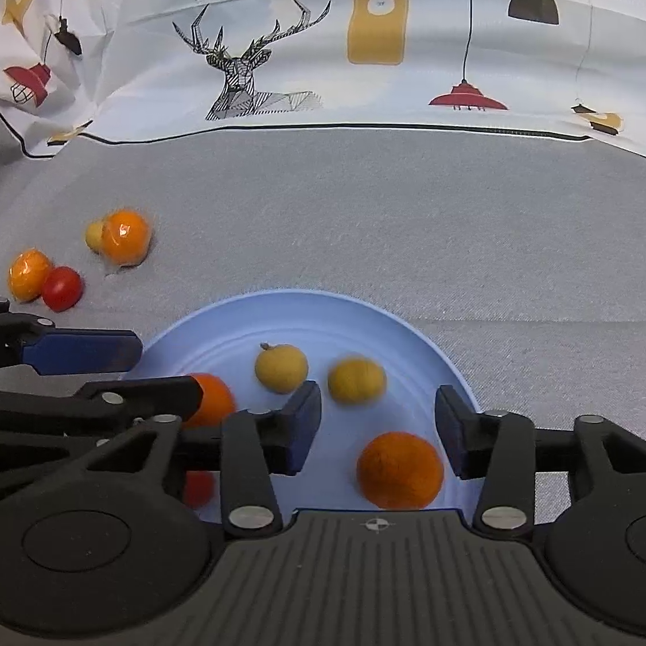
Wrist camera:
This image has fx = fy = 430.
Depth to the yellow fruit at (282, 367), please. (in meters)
About 0.211 m
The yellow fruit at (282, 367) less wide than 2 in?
Yes
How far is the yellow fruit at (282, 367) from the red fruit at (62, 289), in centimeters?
About 18.2 cm
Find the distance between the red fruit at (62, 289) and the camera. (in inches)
About 9.5 in
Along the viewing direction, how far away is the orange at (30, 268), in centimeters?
About 24.2 cm
